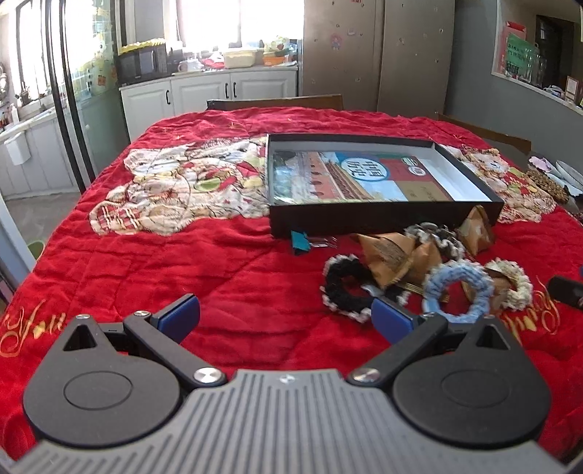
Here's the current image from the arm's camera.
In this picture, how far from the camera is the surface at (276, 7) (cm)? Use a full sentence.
The camera is separated from the surface at (276, 7) by 160.9 centimetres.
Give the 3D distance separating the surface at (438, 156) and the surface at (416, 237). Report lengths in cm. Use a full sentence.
The estimated distance from the surface at (416, 237) to the surface at (438, 156) is 27.5 centimetres.
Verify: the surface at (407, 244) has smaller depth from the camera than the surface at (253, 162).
yes
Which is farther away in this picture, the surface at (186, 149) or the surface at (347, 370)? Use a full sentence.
In terms of distance to the camera, between the surface at (186, 149) and the surface at (347, 370) the larger belongs to the surface at (186, 149).
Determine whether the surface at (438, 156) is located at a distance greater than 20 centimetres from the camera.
yes
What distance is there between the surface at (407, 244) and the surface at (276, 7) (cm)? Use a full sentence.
Between the surface at (407, 244) and the surface at (276, 7), the distance is 227.3 centimetres.
